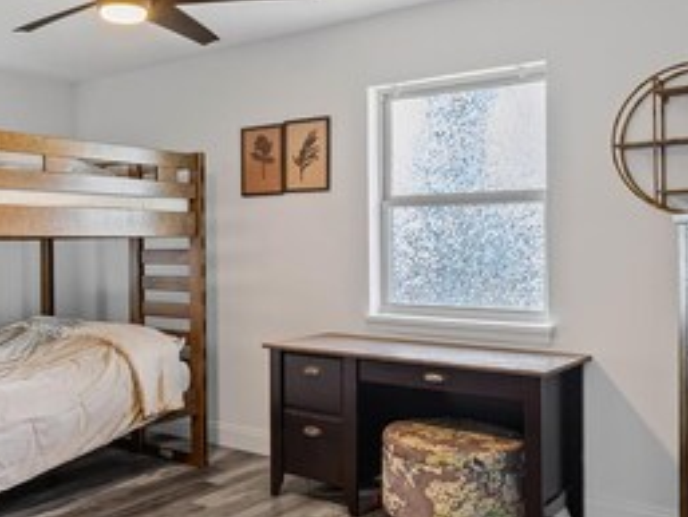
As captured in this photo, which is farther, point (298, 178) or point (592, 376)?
point (298, 178)

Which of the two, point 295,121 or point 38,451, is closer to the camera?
point 38,451

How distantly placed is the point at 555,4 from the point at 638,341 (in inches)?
55.4

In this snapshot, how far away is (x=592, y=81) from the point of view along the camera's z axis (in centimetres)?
359

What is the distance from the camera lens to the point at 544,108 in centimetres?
375

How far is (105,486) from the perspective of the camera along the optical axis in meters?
3.91

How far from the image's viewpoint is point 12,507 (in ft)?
11.6

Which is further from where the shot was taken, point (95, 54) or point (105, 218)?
point (95, 54)

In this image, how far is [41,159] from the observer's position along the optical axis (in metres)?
3.49

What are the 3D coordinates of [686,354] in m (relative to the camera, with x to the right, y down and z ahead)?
(1.12, 0.32, 3.08)

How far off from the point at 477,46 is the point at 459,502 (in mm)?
1946

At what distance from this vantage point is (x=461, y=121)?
4027 mm

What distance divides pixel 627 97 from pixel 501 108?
572 mm

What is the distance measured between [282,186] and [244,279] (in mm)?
572

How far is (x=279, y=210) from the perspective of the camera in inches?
175

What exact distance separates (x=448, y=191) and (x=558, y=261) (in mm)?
620

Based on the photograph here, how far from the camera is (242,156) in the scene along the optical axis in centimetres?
455

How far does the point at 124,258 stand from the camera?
5005 mm

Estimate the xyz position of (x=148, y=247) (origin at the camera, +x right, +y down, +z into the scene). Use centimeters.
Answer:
(-113, -6, 470)

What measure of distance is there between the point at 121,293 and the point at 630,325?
9.49 ft

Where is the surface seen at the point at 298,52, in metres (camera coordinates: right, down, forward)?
(-0.25, -1.08, 4.37)
